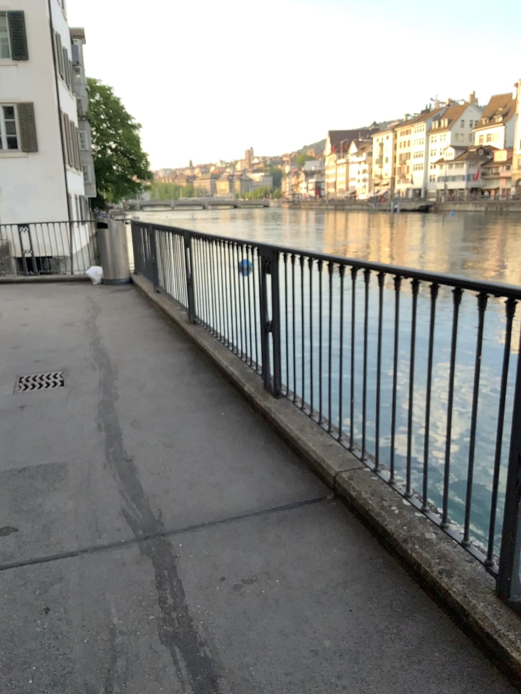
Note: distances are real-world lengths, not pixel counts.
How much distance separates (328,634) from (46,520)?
1431mm

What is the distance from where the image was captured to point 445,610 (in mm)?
2035

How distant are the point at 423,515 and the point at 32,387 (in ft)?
11.4

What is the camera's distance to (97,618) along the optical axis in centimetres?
205

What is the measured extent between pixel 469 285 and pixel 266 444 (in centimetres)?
188

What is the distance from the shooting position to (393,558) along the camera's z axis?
2.32 m

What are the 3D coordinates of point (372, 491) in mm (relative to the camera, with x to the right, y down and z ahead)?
(489, 647, 2592)

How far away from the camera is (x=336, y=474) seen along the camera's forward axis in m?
2.79

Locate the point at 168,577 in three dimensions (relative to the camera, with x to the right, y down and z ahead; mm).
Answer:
(-361, 901, 2262)

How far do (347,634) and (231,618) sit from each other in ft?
1.32

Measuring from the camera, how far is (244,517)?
8.71 feet

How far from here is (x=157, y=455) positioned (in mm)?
3336

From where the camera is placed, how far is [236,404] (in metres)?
4.17

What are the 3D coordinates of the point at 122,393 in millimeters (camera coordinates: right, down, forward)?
(-1072, 370, 4488)

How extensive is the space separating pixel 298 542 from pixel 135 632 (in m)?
0.77

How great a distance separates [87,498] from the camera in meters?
2.87

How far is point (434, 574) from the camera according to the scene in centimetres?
205
